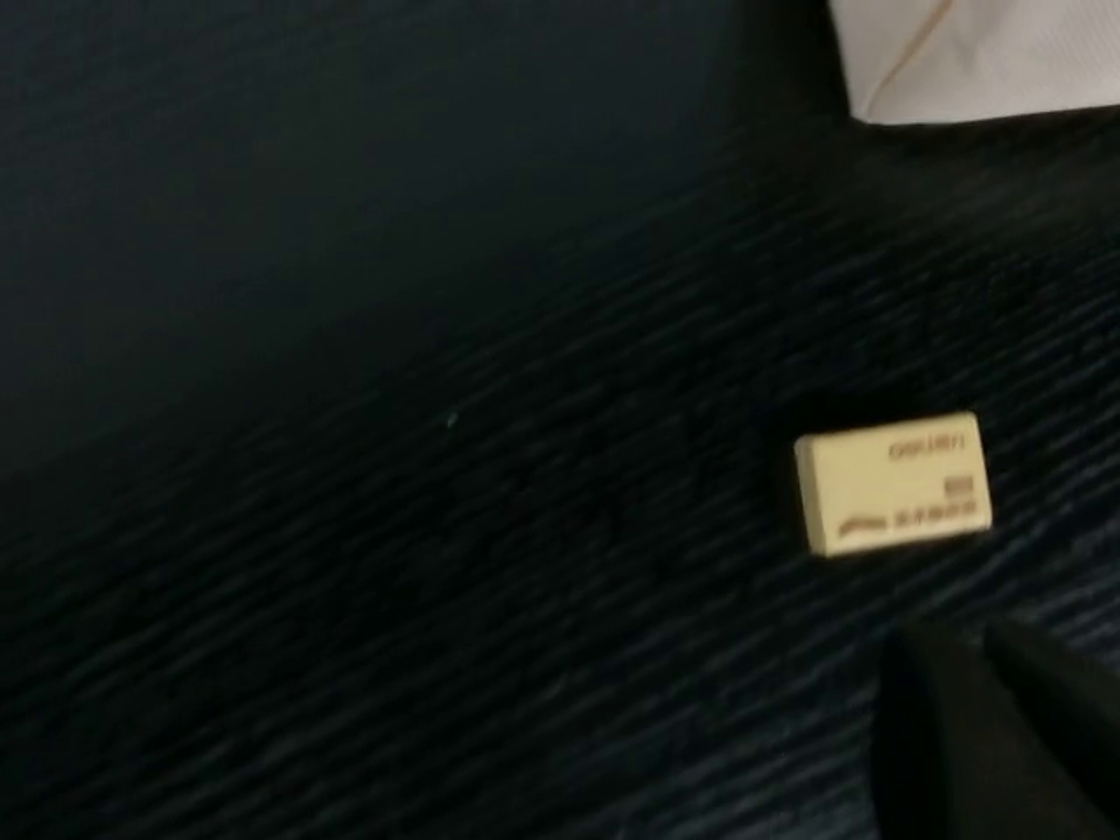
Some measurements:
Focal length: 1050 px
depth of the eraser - 8.0 inches
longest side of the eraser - 1.4 inches
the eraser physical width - 0.9 inches
